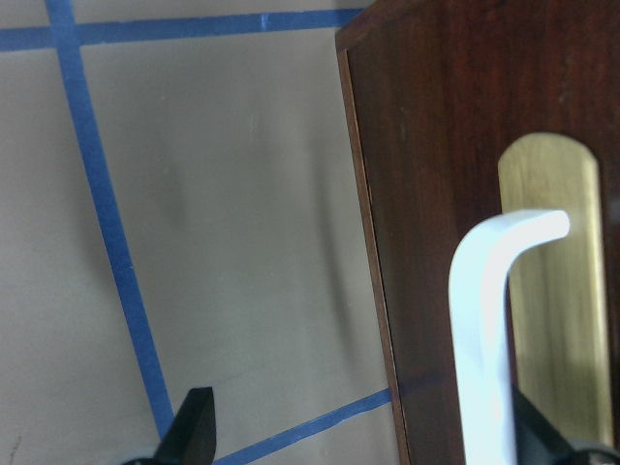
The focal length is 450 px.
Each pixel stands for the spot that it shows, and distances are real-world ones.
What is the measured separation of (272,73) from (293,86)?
14 mm

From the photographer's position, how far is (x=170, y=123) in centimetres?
23.5

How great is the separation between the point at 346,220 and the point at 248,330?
8.9 centimetres

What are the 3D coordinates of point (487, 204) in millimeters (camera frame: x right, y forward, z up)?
(67, 172, 11)

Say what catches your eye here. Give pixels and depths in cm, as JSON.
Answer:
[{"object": "white curved handle", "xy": [484, 329], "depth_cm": 12.8}]

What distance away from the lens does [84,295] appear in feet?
0.743

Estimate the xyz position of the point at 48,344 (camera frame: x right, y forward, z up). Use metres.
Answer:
(-0.130, 0.222, -0.054)

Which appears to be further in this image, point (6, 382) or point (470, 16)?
point (6, 382)

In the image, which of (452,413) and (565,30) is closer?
(565,30)

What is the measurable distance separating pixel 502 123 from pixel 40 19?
0.689 feet

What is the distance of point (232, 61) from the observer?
0.245 m

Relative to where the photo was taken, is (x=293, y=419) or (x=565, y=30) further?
(x=293, y=419)

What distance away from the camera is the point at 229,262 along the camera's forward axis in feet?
0.831

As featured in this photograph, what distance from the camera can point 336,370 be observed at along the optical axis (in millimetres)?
286

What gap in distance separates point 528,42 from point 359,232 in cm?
16.0

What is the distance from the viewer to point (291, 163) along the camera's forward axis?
0.262 meters

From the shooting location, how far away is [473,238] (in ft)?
0.444

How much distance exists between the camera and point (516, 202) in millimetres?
149
